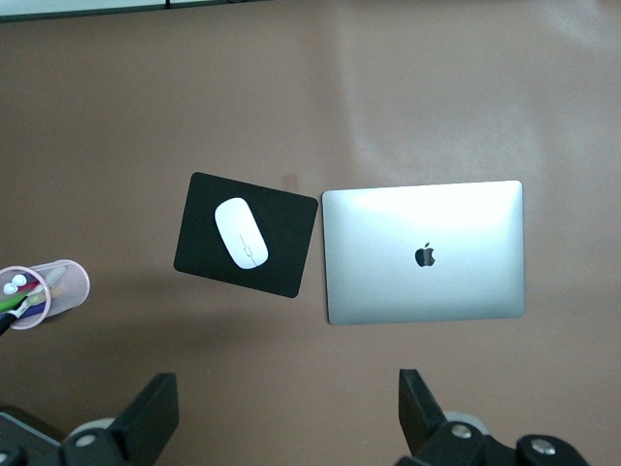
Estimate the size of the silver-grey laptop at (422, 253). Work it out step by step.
Physical size: about 30.2 cm
Edge pixels: (325, 258), (522, 248)
Size in the image = sqrt((522 - 325)^2 + (258 - 248)^2) = 197 px
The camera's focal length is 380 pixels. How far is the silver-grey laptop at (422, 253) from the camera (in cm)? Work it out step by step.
Distance from the camera = focal length * physical size / size in the image = 380 * 30.2 / 197 = 58.3 cm
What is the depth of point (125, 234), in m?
0.609
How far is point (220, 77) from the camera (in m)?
0.584
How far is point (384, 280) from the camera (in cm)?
58.6
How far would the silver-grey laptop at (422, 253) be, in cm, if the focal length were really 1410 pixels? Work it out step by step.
Distance from the camera = focal length * physical size / size in the image = 1410 * 30.2 / 197 = 216.2 cm
